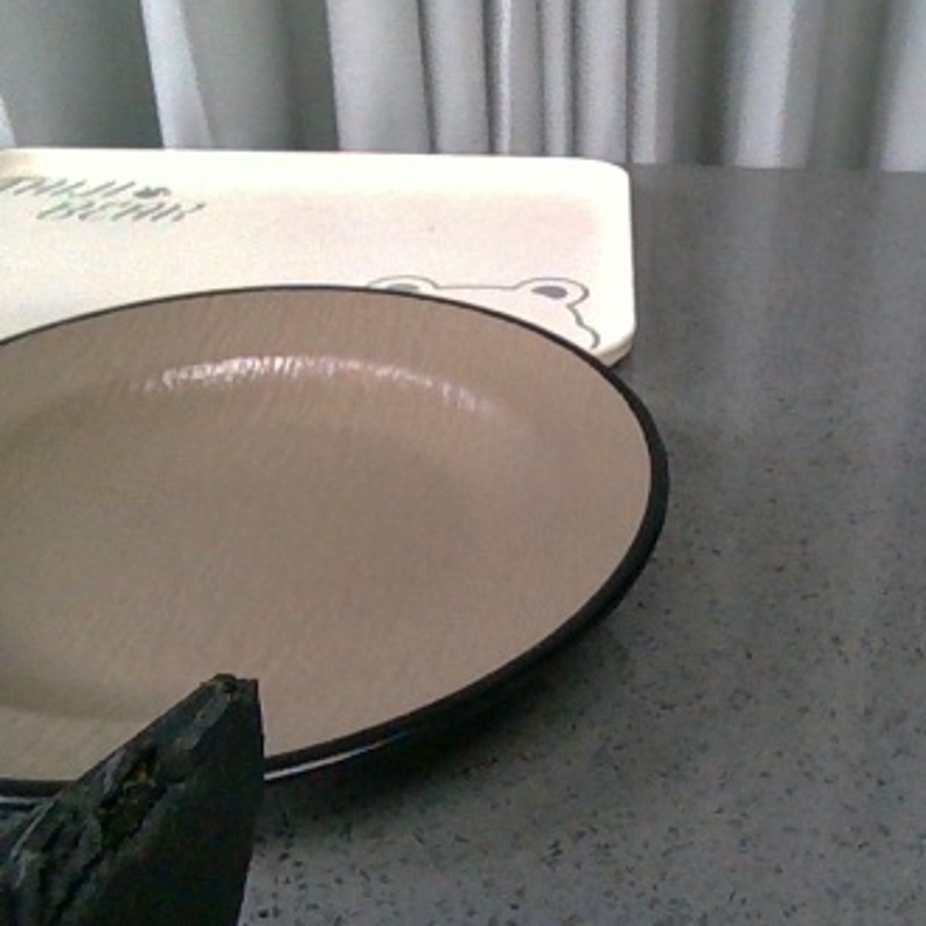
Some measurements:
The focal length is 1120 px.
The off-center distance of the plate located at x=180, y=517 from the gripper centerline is 5.1 inches to the left.
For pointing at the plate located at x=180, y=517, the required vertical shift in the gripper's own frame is down.
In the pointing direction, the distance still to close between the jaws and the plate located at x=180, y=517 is 7.5 inches.
